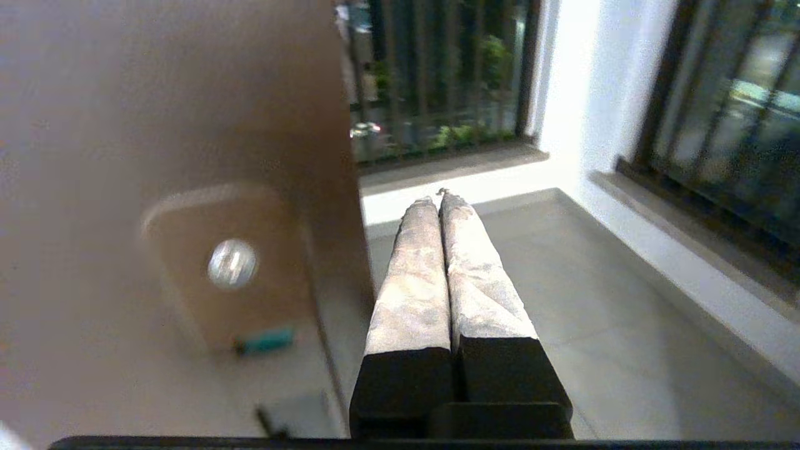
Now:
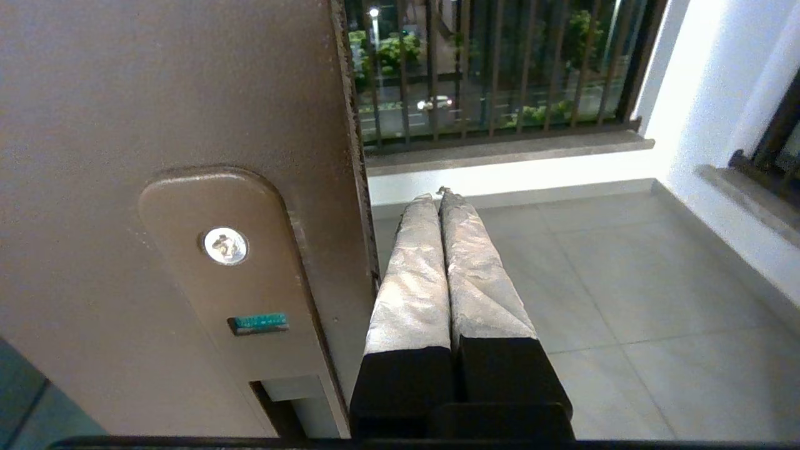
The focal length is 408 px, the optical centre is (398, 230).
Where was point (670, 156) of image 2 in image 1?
[565, 165]
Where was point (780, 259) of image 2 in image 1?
[664, 250]
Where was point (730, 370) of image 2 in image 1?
[636, 360]
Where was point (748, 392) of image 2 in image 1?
[652, 378]
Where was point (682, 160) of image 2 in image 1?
[576, 168]
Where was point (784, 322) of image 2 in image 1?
[675, 307]
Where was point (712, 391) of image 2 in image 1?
[623, 383]
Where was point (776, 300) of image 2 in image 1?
[667, 287]
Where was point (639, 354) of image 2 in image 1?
[556, 357]
